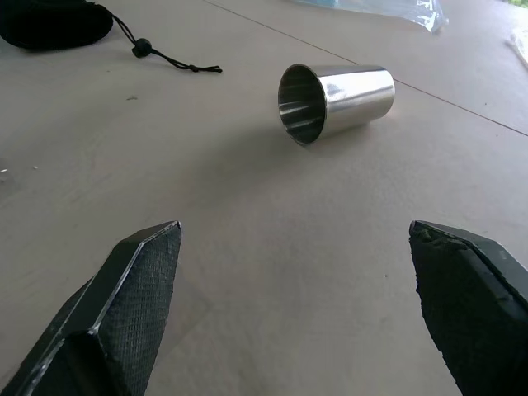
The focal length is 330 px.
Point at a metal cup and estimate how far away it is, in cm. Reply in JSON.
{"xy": [325, 101], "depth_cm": 22.3}
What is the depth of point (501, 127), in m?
0.29
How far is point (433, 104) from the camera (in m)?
0.30
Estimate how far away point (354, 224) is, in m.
0.20
